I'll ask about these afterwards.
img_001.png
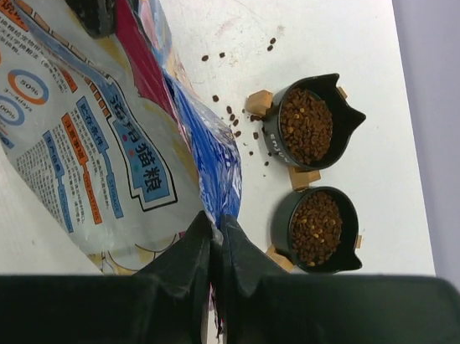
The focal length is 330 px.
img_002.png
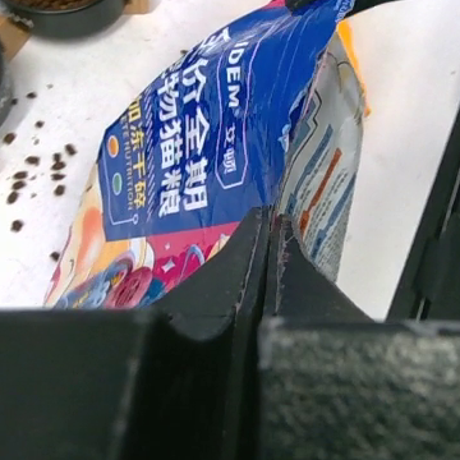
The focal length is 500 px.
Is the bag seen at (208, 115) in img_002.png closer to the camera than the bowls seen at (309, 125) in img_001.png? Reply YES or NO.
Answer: YES
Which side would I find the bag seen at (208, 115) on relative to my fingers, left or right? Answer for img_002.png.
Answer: left
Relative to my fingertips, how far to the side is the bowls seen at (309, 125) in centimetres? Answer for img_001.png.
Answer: right by 11.8 cm
